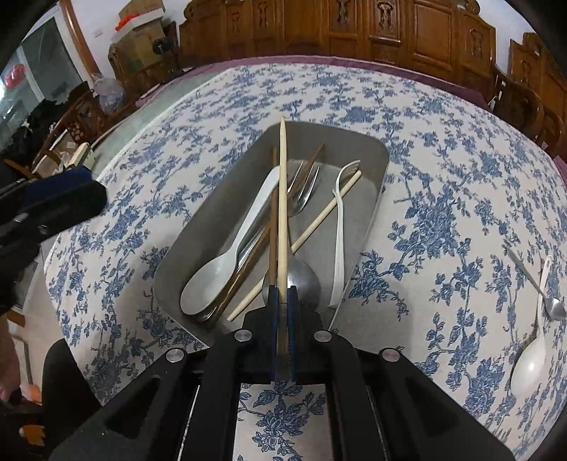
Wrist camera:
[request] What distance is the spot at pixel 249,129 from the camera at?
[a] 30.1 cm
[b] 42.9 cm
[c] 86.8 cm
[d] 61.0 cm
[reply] a
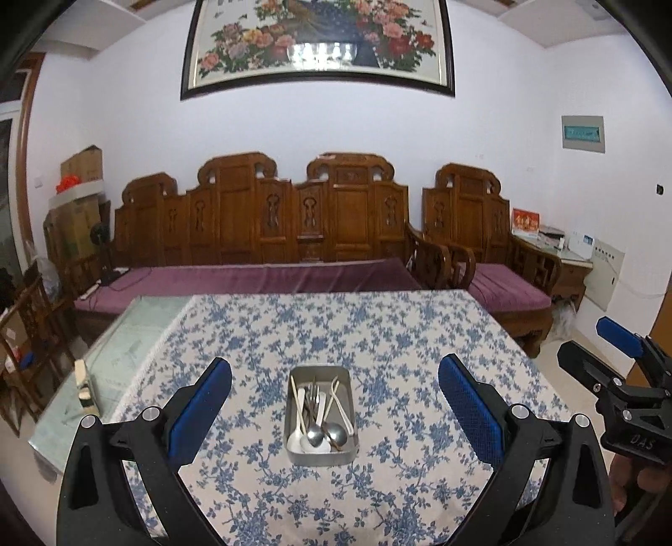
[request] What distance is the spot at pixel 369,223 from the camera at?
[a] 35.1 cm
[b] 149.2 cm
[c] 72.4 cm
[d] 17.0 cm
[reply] b
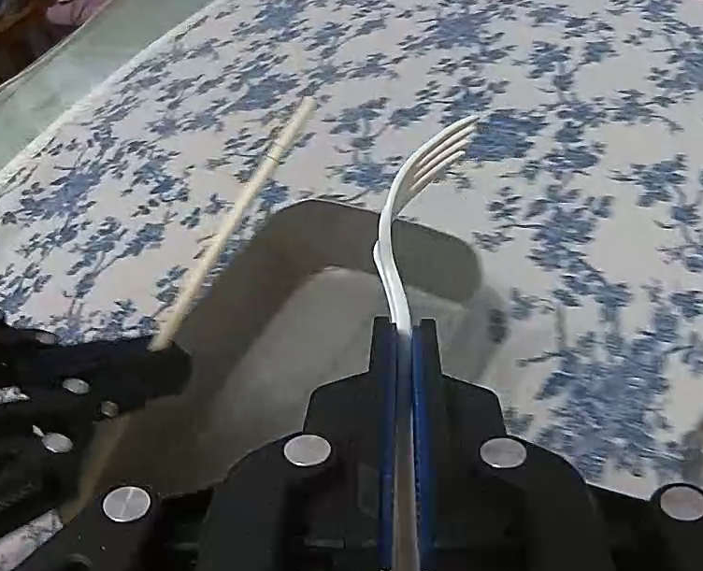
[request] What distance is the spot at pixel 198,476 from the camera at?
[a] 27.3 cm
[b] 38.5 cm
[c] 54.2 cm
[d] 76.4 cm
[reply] a
